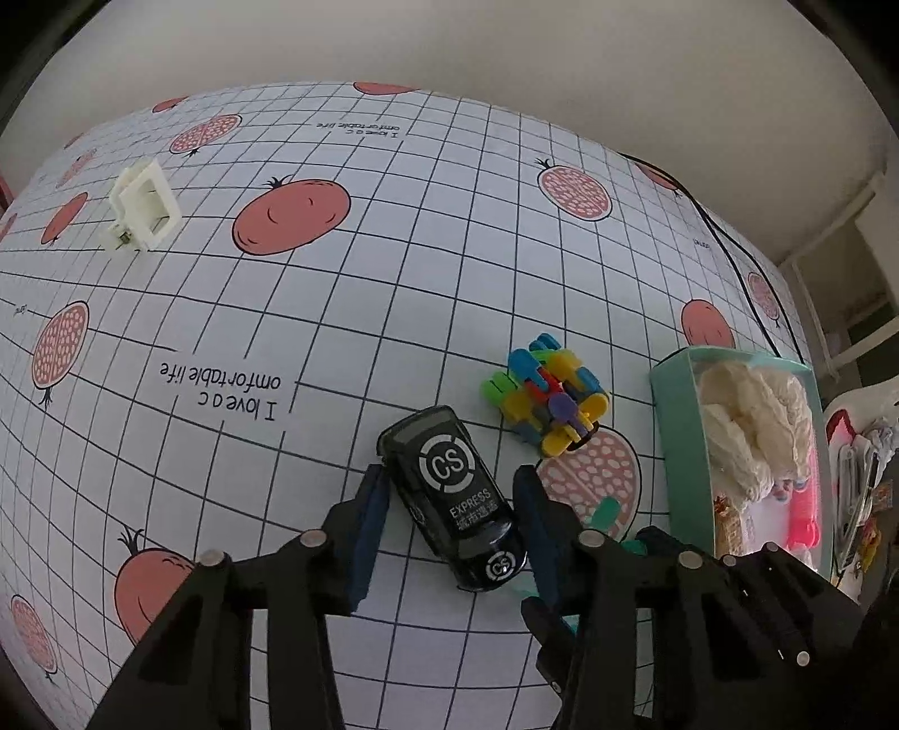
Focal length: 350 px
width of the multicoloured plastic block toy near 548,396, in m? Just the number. 0.040
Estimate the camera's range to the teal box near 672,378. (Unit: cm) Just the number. 15.0
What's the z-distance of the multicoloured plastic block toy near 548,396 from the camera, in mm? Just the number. 116
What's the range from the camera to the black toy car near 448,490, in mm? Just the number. 104
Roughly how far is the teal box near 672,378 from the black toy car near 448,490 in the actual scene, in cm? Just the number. 13.0
